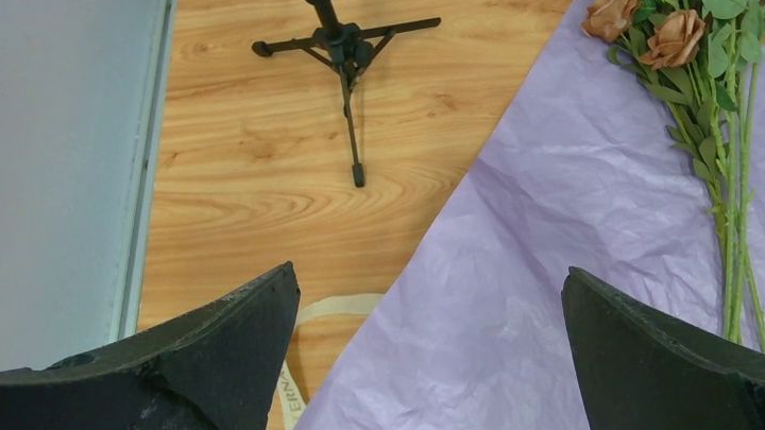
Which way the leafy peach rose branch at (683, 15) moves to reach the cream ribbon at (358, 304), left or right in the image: left.
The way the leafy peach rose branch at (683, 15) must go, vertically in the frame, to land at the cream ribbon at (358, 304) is down.
